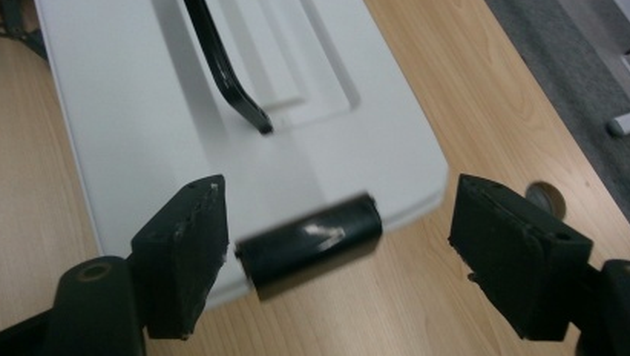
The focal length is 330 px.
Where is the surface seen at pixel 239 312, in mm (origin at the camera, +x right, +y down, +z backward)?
(-62, 110, -272)

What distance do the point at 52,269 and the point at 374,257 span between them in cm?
26.6

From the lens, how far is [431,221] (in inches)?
12.84

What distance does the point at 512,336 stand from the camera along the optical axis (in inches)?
12.10

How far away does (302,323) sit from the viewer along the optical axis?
0.913 ft

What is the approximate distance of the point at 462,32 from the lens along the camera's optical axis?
40.9 centimetres

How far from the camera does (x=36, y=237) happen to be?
262mm

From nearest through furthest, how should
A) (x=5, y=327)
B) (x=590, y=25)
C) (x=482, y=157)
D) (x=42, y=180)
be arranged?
(x=5, y=327), (x=42, y=180), (x=482, y=157), (x=590, y=25)

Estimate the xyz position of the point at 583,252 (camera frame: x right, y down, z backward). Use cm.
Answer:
(5.3, 1.5, -6.7)

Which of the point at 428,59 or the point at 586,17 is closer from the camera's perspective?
the point at 428,59

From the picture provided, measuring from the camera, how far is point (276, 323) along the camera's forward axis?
0.901ft

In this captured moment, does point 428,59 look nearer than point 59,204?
No

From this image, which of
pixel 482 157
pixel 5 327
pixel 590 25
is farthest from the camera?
pixel 590 25

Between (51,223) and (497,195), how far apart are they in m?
0.321

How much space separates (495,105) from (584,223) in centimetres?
15.8

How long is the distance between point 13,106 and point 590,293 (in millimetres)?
399

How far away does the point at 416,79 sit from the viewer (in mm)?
377

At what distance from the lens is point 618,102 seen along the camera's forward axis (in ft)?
4.195

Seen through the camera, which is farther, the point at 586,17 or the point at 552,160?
the point at 586,17

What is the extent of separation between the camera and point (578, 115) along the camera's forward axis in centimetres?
122.7

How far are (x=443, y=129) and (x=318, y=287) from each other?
21.6 centimetres

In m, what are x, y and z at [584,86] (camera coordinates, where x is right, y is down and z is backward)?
(1.029, -0.348, -1.275)

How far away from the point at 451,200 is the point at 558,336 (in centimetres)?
27.7
